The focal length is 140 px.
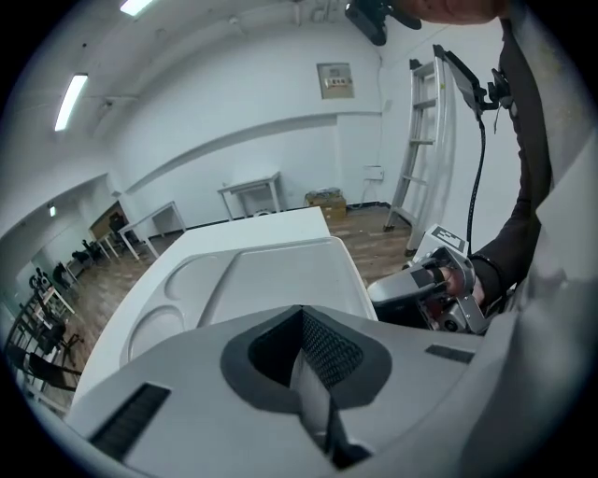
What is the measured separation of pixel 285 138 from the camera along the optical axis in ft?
5.944

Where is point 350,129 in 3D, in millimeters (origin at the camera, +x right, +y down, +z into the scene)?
(703, -1531, 1668)

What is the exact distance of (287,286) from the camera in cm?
13.0

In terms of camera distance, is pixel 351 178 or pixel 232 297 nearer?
pixel 232 297

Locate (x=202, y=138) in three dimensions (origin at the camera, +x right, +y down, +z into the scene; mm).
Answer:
(-1515, -1508, 1648)

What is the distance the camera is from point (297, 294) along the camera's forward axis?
0.121 m

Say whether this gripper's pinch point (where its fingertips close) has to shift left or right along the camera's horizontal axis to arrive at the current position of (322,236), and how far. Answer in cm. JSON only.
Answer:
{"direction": "right", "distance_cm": 4.5}

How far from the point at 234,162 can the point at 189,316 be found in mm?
2425

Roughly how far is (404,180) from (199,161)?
9.616 ft

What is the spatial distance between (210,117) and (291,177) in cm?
156.6

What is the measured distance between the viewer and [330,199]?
2.054m

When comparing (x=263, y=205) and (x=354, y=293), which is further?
(x=263, y=205)

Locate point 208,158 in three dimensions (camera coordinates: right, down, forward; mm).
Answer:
(-1497, -1276, 1885)

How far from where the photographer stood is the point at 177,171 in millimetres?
1929

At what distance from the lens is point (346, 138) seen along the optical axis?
1745 mm

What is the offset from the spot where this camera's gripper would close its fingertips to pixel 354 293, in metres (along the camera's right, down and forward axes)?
(0.037, -0.005, 0.002)

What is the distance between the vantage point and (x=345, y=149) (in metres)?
1.834

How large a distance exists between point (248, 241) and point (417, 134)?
170.7cm

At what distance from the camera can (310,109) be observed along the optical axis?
1.533 m

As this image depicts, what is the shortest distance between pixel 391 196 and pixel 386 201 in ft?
0.548

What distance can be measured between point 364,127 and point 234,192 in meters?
2.057

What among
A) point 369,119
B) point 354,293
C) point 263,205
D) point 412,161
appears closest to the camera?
point 354,293

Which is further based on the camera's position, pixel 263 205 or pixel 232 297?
pixel 263 205

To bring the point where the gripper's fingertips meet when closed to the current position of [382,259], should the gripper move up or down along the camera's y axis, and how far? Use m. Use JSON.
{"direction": "down", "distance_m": 0.169}

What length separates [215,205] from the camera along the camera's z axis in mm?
2335

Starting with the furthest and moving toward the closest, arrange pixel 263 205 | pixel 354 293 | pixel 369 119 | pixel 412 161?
pixel 263 205, pixel 369 119, pixel 412 161, pixel 354 293

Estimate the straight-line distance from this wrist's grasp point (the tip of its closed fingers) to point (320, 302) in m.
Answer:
0.009
